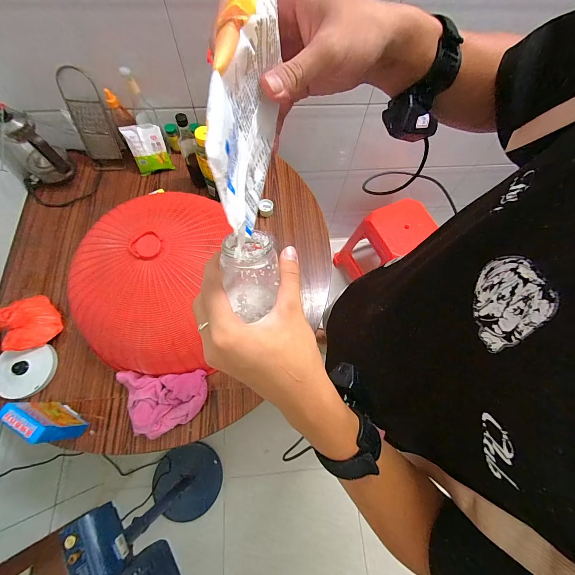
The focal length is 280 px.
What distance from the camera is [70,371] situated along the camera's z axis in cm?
78.3

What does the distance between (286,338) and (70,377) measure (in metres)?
0.83

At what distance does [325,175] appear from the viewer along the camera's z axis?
1.41m

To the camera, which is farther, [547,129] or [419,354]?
[419,354]

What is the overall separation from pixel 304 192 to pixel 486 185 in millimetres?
1065

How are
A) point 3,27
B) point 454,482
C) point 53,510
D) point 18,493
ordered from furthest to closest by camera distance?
point 53,510
point 18,493
point 3,27
point 454,482

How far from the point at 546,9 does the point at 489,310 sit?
1258 mm

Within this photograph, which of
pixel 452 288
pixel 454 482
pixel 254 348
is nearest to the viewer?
pixel 254 348

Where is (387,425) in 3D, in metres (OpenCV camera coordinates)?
(0.166, 0.229, 0.464)

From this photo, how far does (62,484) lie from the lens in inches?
42.86

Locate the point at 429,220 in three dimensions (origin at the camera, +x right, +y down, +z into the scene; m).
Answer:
(0.706, -0.335, 1.396)

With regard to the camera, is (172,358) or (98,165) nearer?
(172,358)

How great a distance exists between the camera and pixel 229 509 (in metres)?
1.29

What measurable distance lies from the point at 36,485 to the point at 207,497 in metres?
0.68

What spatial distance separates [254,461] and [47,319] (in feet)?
3.77

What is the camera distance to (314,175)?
140.8 centimetres

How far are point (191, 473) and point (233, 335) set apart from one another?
1.43 m

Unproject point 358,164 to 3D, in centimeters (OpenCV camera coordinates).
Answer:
(34.2, -59.2, 134.7)

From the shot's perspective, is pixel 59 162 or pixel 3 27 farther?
pixel 59 162

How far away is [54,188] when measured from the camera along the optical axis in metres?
1.01

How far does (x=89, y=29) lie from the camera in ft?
2.51

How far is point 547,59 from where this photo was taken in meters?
0.27

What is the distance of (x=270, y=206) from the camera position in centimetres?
100.6
